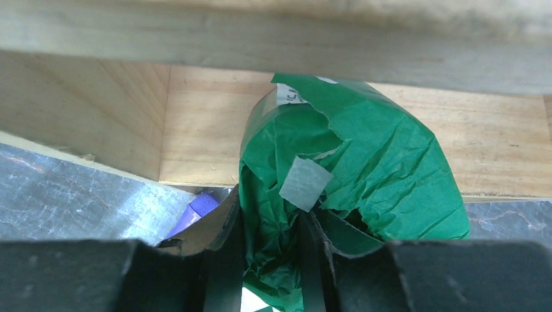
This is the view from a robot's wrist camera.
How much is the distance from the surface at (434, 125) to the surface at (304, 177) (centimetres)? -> 22.1 cm
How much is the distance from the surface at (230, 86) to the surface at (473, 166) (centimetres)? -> 23.7 cm
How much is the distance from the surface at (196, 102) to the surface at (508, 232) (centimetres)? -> 56.2 cm
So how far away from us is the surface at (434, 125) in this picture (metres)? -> 0.265 m
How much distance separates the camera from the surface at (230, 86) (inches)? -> 9.7 in
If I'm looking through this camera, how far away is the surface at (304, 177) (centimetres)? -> 9.9 cm
